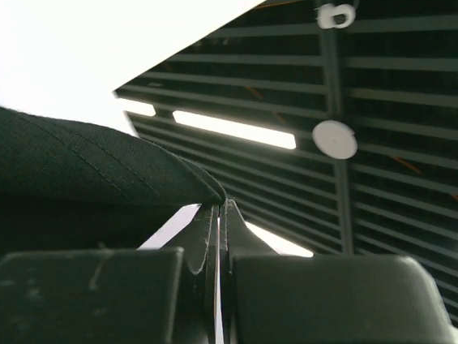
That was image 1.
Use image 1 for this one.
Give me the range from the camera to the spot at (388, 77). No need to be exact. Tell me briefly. 5 ft.
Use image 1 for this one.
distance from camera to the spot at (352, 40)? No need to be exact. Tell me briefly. 5 ft, roughly.
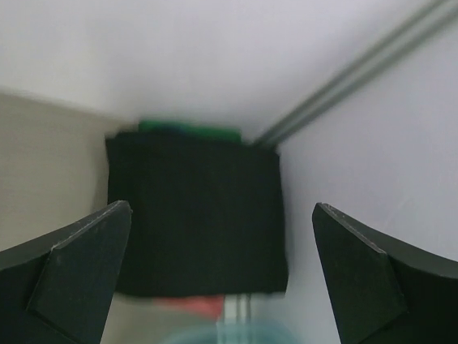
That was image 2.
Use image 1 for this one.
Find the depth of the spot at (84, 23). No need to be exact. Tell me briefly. Roughly 2 ft from the viewpoint.
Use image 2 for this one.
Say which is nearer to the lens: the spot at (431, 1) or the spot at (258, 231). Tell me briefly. It's the spot at (431, 1).
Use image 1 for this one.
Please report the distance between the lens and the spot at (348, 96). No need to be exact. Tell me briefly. The depth is 5 ft.
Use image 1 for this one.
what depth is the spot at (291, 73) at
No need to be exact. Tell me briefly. 6 ft or so.
